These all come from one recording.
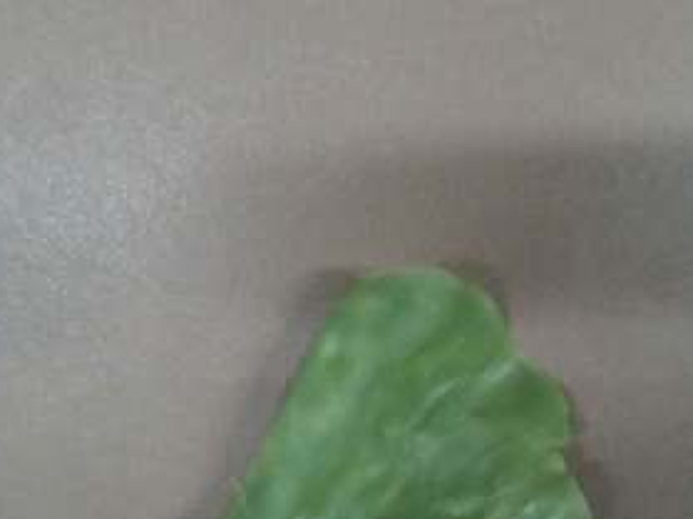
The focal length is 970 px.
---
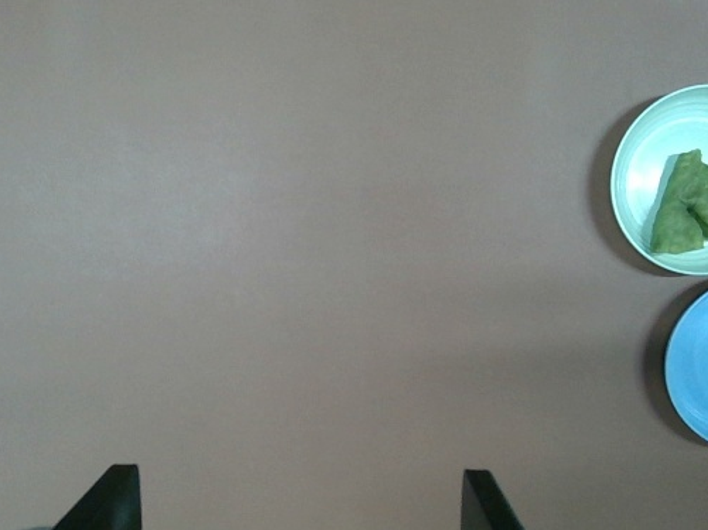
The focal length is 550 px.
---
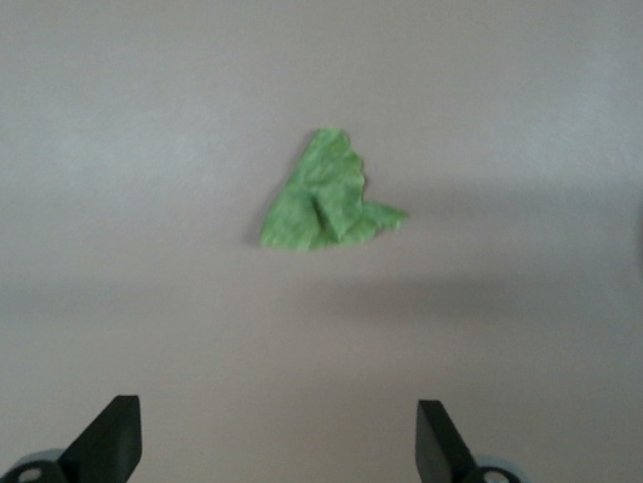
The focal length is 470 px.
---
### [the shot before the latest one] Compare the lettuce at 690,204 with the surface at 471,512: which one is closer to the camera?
the surface at 471,512

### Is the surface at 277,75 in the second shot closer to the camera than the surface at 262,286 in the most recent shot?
no

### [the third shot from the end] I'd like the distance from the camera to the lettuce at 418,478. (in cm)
16.5 cm

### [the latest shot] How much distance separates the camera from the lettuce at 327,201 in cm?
41.9 cm

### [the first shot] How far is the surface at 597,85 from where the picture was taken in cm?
17.9 cm

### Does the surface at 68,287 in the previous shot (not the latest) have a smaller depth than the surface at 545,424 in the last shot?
no

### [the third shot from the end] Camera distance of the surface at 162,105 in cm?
18.2 cm

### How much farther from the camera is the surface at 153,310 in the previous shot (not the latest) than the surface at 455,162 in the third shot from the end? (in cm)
43.3 cm

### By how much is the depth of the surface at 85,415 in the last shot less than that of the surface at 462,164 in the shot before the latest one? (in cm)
15.2 cm

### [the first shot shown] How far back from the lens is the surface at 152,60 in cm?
18.2 cm

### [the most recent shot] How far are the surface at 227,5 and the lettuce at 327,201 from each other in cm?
19.4 cm

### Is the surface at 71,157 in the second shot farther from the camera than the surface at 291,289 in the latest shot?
yes

